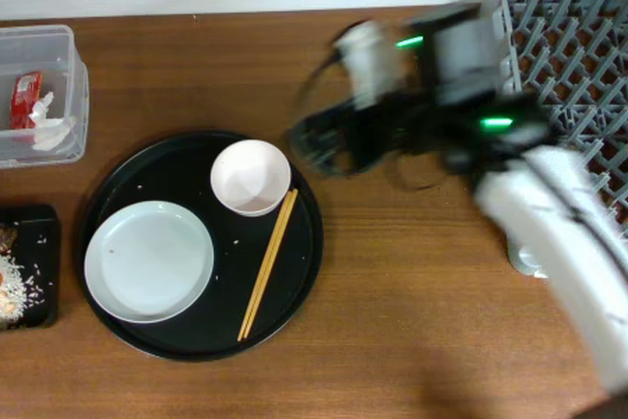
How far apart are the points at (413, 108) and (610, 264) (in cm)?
22.7
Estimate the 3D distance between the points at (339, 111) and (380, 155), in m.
0.068
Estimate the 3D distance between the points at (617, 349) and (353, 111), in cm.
31.0
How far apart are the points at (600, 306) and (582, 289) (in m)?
0.017
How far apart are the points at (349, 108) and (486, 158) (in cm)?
16.8
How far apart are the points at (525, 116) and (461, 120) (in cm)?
4.9
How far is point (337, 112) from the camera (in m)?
0.616
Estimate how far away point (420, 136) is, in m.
0.588
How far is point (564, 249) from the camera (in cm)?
45.2
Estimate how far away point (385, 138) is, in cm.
62.0
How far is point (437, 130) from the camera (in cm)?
53.1
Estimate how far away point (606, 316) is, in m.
0.431
